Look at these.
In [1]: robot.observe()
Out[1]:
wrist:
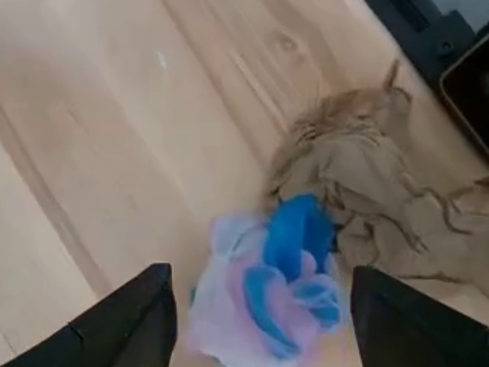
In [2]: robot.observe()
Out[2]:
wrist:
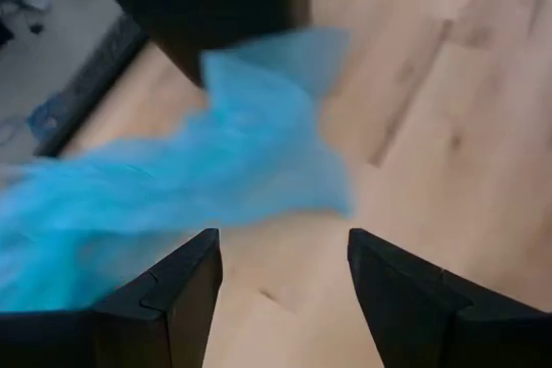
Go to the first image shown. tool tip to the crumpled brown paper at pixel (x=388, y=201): 5 cm
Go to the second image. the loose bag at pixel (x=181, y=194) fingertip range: 16 cm
